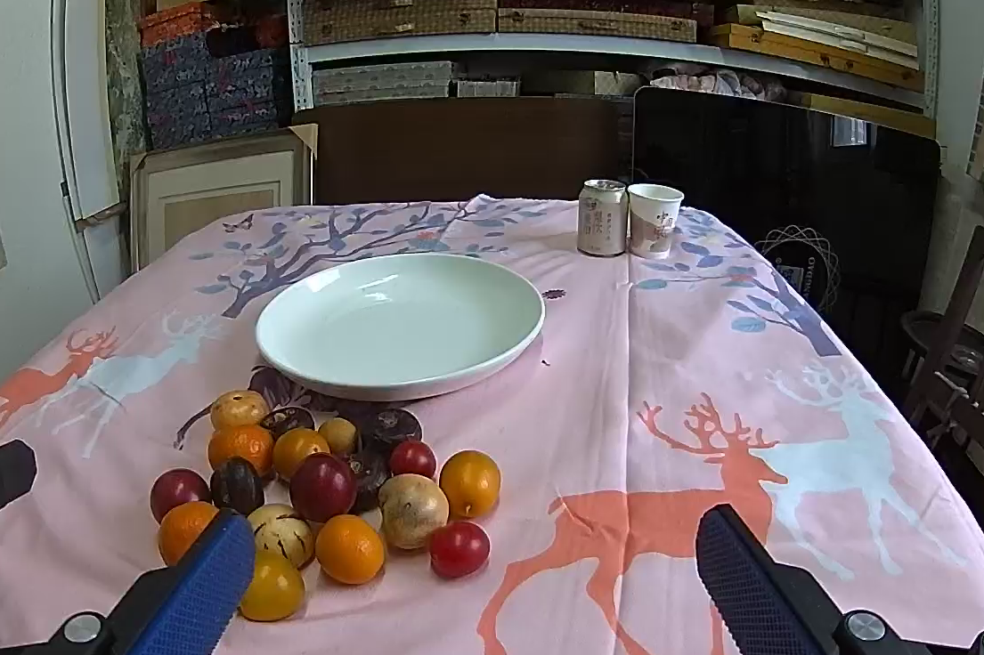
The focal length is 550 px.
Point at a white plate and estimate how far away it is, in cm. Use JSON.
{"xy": [398, 327], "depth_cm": 51.4}
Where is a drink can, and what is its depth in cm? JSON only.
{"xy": [601, 198], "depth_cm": 65.2}
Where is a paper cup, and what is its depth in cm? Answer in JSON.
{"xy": [651, 202], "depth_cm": 63.3}
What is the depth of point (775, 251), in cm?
131.5
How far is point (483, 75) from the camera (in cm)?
143.4
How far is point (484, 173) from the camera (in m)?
1.411
